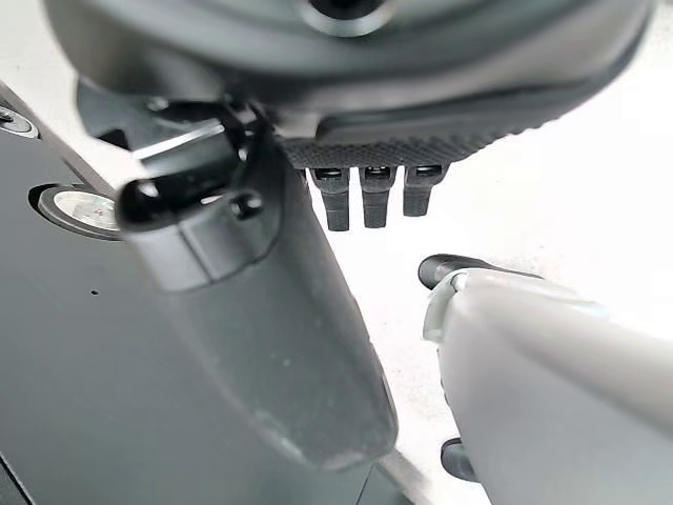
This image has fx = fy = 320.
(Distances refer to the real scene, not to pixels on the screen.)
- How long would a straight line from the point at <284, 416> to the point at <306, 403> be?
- 0.006 m
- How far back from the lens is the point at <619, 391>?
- 0.127 m
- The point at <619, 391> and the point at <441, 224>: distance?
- 0.420 m
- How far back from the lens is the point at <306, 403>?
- 0.075 m
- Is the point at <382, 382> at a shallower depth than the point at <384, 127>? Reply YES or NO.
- NO
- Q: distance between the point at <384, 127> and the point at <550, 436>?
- 0.152 m
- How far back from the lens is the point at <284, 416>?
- 0.074 m
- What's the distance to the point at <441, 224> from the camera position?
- 0.525 m
